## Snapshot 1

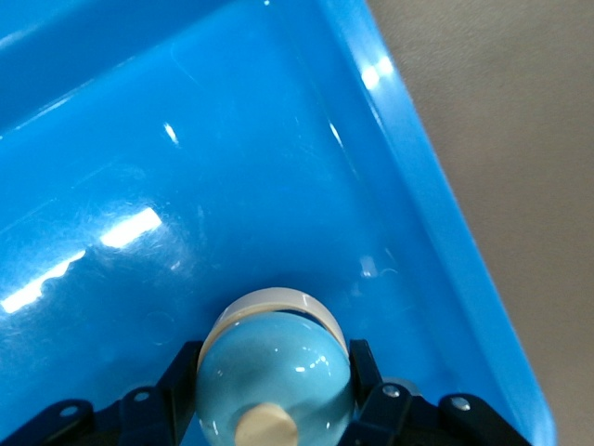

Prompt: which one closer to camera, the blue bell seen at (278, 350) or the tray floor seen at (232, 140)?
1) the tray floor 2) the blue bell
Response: 2

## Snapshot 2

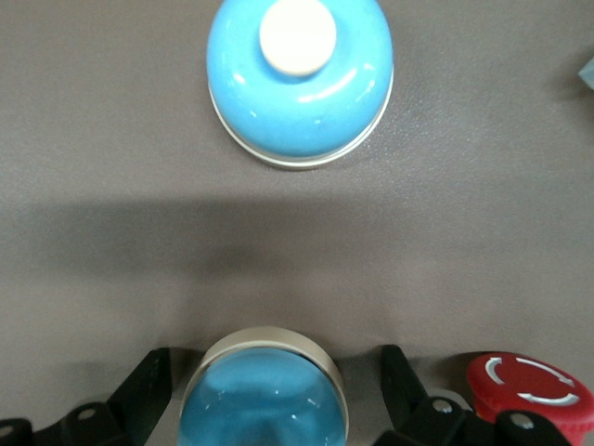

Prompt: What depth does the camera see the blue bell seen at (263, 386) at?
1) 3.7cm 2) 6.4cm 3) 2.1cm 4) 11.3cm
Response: 4

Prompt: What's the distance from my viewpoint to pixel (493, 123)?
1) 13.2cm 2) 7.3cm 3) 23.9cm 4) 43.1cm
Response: 1

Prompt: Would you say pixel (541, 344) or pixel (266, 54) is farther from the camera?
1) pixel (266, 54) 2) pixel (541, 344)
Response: 2

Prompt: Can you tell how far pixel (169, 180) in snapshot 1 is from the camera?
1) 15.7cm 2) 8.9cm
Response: 1

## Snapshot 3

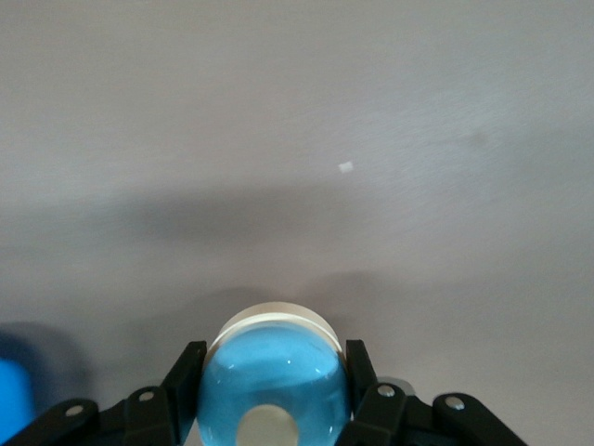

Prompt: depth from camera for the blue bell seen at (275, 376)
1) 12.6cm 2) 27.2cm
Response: 1

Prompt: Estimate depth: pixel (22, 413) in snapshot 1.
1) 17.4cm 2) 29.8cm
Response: 1

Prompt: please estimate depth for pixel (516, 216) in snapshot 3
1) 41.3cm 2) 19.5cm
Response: 2

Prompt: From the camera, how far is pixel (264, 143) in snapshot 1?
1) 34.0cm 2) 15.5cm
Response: 2

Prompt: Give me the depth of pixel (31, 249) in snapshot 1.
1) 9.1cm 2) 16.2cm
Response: 2

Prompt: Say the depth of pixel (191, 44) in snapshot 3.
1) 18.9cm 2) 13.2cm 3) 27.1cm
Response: 1

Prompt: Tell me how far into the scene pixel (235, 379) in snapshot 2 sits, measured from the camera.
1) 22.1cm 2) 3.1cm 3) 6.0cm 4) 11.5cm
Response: 4

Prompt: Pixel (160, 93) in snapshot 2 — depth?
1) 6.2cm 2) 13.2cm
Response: 2

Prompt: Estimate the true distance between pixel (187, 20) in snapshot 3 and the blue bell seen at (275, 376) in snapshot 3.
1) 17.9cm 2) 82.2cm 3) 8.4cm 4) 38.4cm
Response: 1

